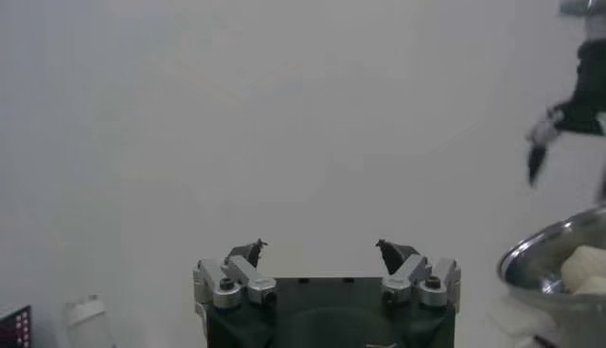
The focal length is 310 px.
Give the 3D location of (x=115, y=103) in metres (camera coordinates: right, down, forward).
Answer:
(-0.416, -0.158, 0.678)

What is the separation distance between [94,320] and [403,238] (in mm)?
667

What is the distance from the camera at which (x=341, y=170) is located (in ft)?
2.12

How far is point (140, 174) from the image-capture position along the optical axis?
0.68 m

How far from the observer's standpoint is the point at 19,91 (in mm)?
695

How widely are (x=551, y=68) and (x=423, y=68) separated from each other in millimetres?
262

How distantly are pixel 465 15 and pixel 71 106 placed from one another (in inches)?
33.94

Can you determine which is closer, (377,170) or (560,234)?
(560,234)

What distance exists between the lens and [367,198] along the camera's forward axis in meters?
0.64

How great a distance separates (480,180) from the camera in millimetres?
635

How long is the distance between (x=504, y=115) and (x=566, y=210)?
0.738 ft

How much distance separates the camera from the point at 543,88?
0.63m

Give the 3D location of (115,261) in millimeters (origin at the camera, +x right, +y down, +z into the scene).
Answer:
(-421, 190, 684)

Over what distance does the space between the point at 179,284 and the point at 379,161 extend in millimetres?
501

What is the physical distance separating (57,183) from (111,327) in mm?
343

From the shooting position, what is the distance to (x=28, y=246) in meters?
0.70

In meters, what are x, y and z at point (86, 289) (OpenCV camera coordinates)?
(-0.488, 0.256, 0.689)

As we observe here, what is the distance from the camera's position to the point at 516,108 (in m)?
0.64

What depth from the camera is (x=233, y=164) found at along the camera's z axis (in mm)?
661

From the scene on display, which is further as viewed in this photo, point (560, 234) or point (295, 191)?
point (295, 191)

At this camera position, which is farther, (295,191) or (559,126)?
(295,191)
